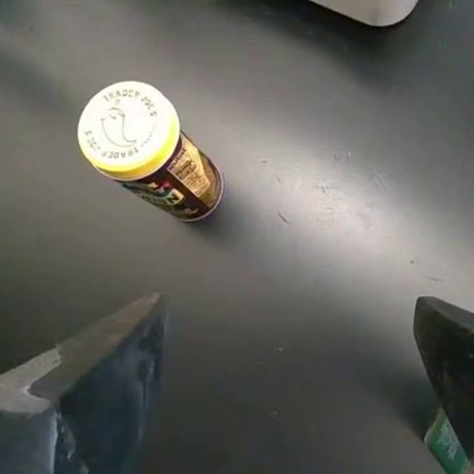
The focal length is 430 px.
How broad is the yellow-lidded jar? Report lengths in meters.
Approx. 0.043 m.
